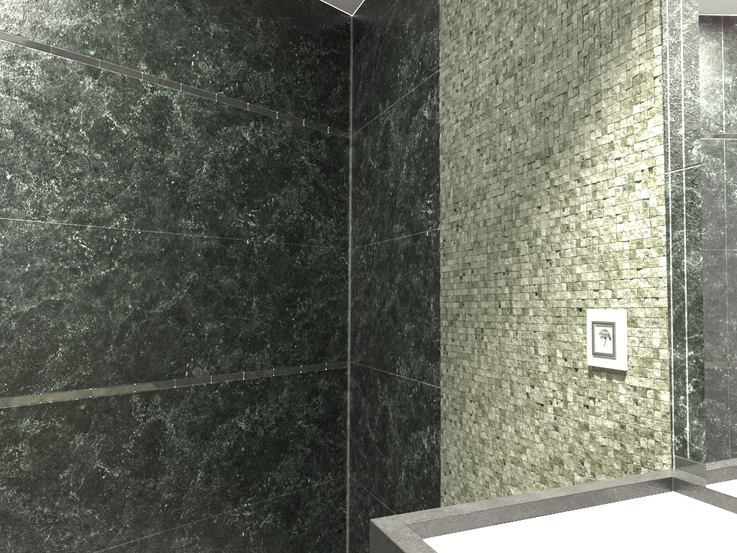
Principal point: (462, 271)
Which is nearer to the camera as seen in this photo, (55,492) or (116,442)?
(55,492)

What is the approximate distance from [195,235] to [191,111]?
48cm

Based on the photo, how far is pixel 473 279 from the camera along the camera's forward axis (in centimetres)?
195

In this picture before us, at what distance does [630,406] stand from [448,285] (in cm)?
91

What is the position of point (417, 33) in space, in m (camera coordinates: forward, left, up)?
(2.41, 0.17, 0.91)

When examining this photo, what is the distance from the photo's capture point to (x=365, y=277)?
113 inches

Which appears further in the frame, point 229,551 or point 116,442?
point 229,551

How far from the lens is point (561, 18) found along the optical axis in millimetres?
1573

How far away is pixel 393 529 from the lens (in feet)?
2.93

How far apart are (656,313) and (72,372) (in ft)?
6.15

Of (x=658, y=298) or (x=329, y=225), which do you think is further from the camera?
(x=329, y=225)

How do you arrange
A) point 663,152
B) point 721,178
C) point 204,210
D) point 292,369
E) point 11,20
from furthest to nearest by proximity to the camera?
point 292,369 → point 204,210 → point 11,20 → point 663,152 → point 721,178

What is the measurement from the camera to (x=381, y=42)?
2.76 m

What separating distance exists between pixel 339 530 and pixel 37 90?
7.22ft

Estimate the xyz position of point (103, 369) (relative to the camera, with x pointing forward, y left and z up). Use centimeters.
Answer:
(215, 123, -33)

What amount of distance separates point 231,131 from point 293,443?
4.49 ft

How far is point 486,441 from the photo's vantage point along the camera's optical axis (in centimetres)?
186

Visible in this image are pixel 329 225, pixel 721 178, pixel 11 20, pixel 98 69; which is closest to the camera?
pixel 721 178

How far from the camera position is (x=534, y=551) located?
1.01 m

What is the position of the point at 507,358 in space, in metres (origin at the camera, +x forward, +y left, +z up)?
(1.77, -0.13, -0.24)

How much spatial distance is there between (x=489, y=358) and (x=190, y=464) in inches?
52.3

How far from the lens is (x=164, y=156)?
7.69 ft

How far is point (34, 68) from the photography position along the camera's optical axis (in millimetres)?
2007
